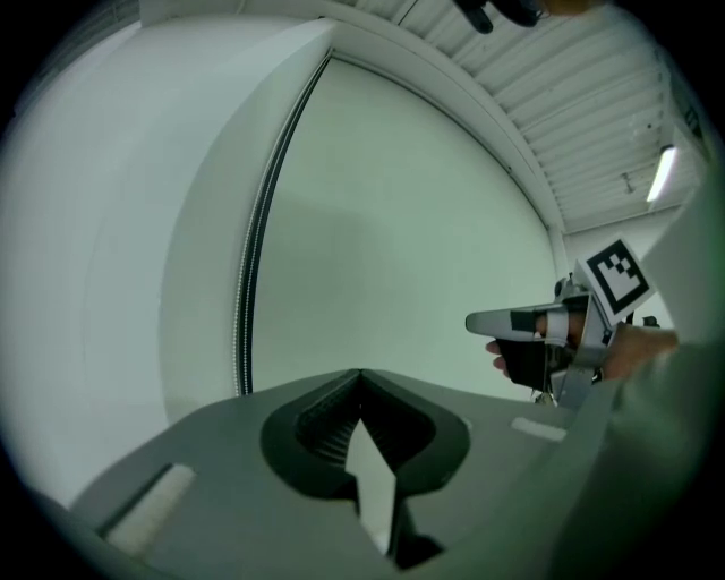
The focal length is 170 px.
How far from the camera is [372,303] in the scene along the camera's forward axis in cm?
35.3

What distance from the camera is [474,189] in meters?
0.656

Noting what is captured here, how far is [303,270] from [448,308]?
39.4 cm

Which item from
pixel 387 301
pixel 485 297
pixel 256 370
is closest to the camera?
pixel 256 370

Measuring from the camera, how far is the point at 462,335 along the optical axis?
47.2 centimetres

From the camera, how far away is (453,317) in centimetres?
46.0

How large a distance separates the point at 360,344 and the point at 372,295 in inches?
4.12

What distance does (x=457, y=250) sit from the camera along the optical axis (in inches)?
20.05

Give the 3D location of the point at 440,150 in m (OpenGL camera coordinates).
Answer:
(0.349, 0.616, -0.594)

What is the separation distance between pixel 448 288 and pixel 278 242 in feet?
1.466

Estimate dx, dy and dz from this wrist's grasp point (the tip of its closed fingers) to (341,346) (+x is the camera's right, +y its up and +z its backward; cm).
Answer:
(-4.5, -5.5, -20.3)

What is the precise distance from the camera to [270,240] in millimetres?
280

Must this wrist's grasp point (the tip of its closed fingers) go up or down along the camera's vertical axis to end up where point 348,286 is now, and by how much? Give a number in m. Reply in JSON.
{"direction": "up", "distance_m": 0.059}

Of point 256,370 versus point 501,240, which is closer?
point 256,370

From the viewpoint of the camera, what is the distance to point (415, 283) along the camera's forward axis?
16.19 inches

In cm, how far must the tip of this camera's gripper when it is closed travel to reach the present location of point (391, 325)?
26.5

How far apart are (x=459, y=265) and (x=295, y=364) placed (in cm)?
53.1

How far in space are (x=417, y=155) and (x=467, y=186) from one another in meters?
0.301

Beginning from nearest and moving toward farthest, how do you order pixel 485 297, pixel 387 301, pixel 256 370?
1. pixel 256 370
2. pixel 387 301
3. pixel 485 297

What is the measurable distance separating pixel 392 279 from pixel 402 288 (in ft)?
0.113

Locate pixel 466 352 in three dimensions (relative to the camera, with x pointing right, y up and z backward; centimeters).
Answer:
(33.2, -20.3, -47.3)

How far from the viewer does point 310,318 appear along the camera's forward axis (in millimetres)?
296

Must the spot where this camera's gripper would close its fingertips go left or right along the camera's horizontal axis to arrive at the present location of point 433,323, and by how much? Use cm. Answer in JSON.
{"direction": "right", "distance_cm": 18.0}

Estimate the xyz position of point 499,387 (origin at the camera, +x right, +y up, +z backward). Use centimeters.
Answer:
(60.3, -43.5, -56.6)

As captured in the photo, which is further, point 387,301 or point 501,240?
point 501,240

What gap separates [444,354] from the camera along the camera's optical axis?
43.0 cm
